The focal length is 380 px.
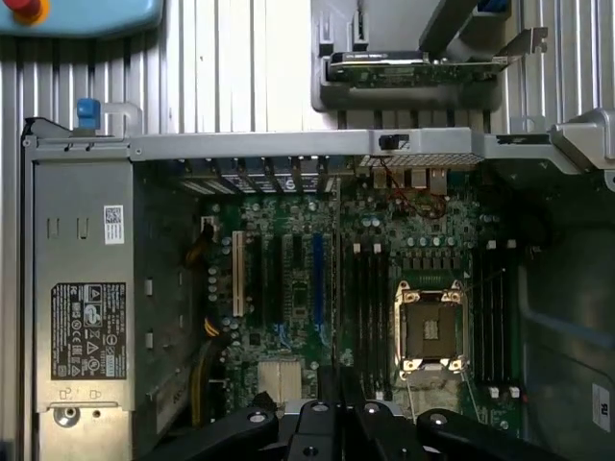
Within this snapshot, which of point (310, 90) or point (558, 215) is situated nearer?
point (558, 215)

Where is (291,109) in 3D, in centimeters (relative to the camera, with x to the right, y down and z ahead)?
(-1.7, -14.0, 41.8)

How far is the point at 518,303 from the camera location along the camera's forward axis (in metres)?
0.390

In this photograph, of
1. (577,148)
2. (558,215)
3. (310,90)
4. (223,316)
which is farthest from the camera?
(310,90)

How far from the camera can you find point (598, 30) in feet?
1.370

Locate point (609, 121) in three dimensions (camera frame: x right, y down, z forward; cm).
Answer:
(19.8, -7.4, 24.4)

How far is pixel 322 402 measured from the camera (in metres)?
0.113

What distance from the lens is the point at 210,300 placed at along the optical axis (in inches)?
15.24

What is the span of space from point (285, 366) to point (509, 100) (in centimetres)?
37.8

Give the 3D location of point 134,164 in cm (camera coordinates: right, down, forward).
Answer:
(-11.5, -4.7, 25.2)

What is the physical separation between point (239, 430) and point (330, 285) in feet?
1.000

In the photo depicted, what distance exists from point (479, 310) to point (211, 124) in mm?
349

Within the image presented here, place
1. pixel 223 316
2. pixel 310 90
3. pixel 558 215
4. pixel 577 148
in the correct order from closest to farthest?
pixel 577 148 < pixel 558 215 < pixel 223 316 < pixel 310 90

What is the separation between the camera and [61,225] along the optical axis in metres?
0.249

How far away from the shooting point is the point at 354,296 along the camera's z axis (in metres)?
0.392

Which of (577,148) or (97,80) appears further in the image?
(97,80)

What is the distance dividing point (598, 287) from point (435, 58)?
282 millimetres

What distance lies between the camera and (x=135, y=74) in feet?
1.374

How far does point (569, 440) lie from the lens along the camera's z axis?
0.317m

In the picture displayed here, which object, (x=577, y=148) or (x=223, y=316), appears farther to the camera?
(x=223, y=316)

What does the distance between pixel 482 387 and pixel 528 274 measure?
0.406 feet

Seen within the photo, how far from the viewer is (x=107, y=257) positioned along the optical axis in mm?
249

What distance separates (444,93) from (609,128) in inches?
7.62
